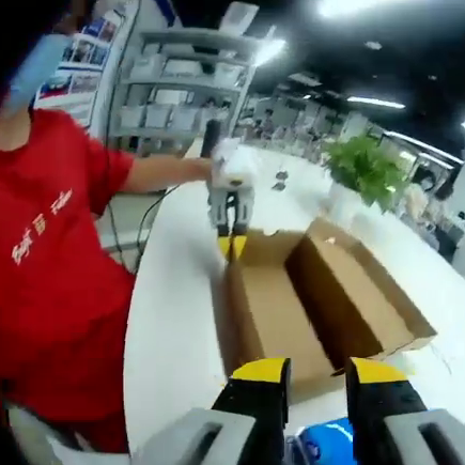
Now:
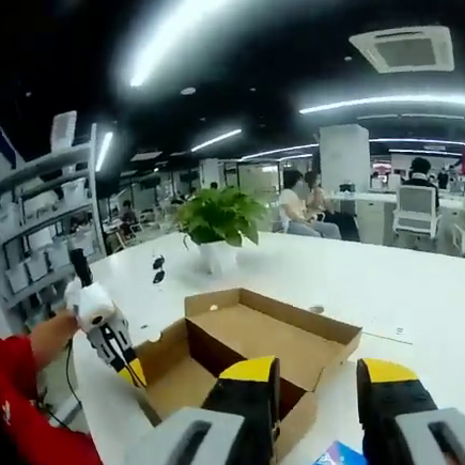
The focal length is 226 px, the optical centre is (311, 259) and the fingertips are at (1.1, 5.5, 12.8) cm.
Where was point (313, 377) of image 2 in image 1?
[391, 348]
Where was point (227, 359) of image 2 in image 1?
[319, 289]
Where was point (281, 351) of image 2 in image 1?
[372, 312]
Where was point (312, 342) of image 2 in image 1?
[396, 321]
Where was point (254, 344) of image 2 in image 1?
[355, 292]
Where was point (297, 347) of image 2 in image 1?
[385, 318]
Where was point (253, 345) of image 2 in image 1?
[355, 293]
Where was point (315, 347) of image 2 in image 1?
[397, 327]
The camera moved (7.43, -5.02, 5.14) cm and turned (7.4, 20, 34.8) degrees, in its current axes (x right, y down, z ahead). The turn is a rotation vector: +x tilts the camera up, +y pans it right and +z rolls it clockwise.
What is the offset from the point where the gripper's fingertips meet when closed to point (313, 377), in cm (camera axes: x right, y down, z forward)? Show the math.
Same point in image 1: (391, 348)
Lens distortion: too large to triangulate
Depth by eye: about 26.7 cm
Right of the camera: about 0.3 cm
Down from the camera: about 15.5 cm
Offset = (right, down, depth) - fingertips = (0.3, 15.5, 26.7) - (1.1, 5.5, 12.8) = (-0.8, 10.0, 13.9) cm
Between the fingers? no
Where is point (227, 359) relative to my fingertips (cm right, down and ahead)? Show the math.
Same point in image 1: (319, 289)
Lens distortion: too large to triangulate
Depth by eye: about 32.1 cm
Right of the camera: about -13.6 cm
Down from the camera: about 16.2 cm
Offset = (right, down, depth) - fingertips = (-13.6, 16.2, 32.1) - (1.1, 5.5, 12.8) = (-14.7, 10.7, 19.3) cm
Between the fingers? no
